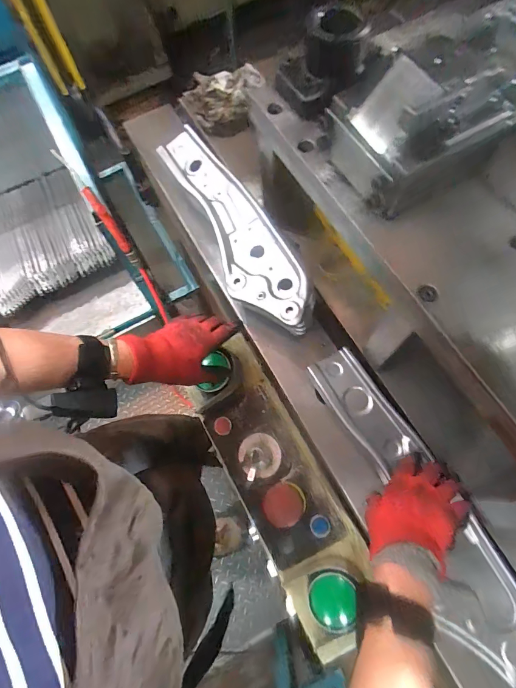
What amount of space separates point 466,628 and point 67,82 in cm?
115.0

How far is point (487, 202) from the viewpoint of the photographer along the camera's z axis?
0.420m

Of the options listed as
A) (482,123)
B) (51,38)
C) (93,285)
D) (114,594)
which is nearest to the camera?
(114,594)

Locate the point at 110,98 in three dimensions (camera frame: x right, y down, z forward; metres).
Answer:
(-0.903, -1.499, 2.205)

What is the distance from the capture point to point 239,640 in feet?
3.629

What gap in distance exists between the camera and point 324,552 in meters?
0.503

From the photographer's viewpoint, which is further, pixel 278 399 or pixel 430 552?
pixel 278 399

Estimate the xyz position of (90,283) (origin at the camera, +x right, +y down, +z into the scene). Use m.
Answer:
(-0.542, -0.194, 1.141)

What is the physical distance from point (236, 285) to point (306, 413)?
0.759ft

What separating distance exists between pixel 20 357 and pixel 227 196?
0.416 m

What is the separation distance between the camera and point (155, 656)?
0.663 ft

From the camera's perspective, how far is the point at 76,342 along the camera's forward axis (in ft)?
1.317

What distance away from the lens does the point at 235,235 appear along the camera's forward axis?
0.588 m

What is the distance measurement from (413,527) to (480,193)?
15.03 inches

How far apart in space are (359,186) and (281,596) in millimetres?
1241

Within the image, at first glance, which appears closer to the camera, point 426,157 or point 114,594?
point 114,594

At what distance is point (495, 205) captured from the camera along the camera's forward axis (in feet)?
1.375

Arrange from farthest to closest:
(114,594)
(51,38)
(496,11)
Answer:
(51,38) → (496,11) → (114,594)

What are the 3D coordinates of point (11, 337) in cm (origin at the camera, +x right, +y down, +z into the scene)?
(-26.7, -0.7, 37.9)

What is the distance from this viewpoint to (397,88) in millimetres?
350

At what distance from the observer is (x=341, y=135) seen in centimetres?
39.9

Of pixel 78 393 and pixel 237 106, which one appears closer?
pixel 78 393

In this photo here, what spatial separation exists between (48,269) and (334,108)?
991 mm
